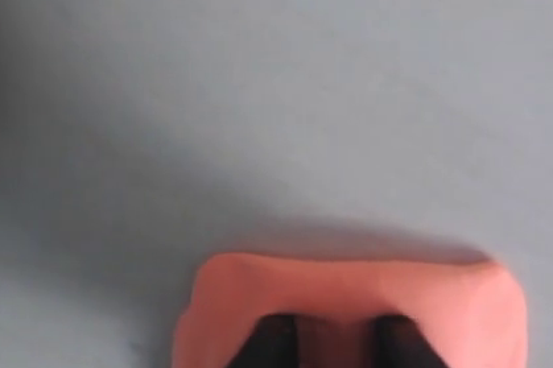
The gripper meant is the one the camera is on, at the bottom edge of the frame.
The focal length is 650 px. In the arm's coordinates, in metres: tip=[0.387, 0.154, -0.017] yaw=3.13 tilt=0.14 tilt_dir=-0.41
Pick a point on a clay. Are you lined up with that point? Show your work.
Clay: pixel (473, 309)
Going straight down, the gripper lands at: (340, 366)
Error right in the picture ≈ 0.023 m
Error up in the picture ≈ 0.013 m
Picture right, in the arm's axes = (cos(yaw), sin(yaw)) = (cos(3.13), sin(3.13)) = (-1.000, 0.012)
Picture up, in the arm's axes = (-sin(yaw), cos(yaw)) = (-0.012, -1.000)
Move = error right * picture right + error up * picture up = 0.023 * (-1.000, 0.012) + 0.013 * (-0.012, -1.000) = (-0.023, -0.013) m
New position = tip + move = (0.387, 0.154) + (-0.023, -0.013) = (0.364, 0.141) m
Distance to move = sqrt((-0.023)^2 + (-0.013)^2) = 0.026 m
Lined up (within 0.02 m)? 0.026 >= 0.02, so no
